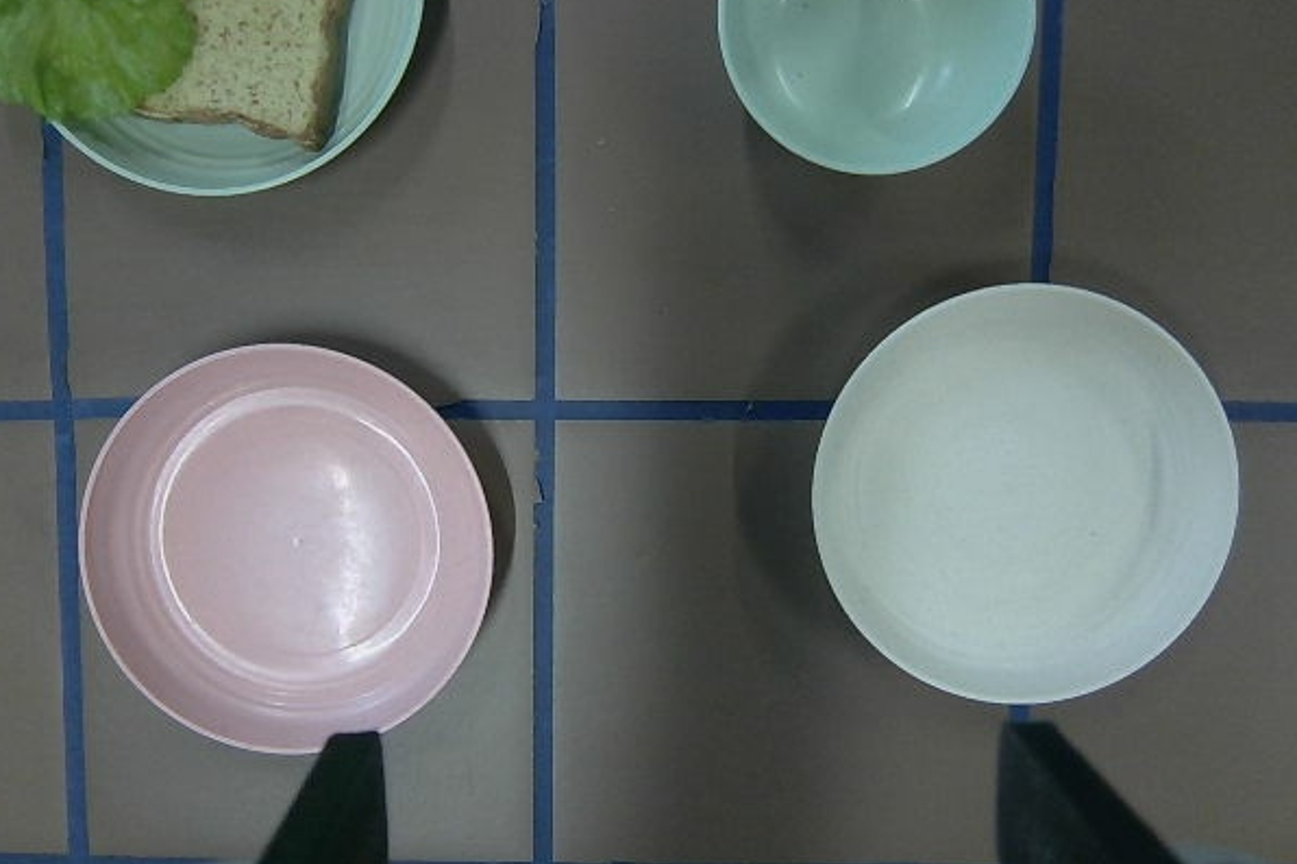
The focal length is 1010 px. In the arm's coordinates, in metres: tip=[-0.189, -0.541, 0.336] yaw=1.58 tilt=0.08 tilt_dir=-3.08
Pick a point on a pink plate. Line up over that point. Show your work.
Pink plate: at (286, 547)
Going straight down, the gripper lands at: (640, 478)
Gap right in the image: about -0.182 m
Gap up in the image: about -0.032 m
Image right, in the arm's axes = (cos(yaw), sin(yaw)) = (cos(1.58), sin(1.58)) = (-0.009, 1.000)
Image up, in the arm's axes = (-sin(yaw), cos(yaw)) = (-1.000, -0.009)
Move = gap right * image right + gap up * image up = -0.182 * (-0.009, 1.000) + (-0.032) * (-1.000, -0.009) = (0.034, -0.182) m
Goal = tip + move = (-0.189, -0.541) + (0.034, -0.182) = (-0.155, -0.723) m
Distance to move = sqrt(0.034^2 + (-0.182)^2) = 0.185 m
Already lined up (within 0.02 m)? 0.185 >= 0.02, so no
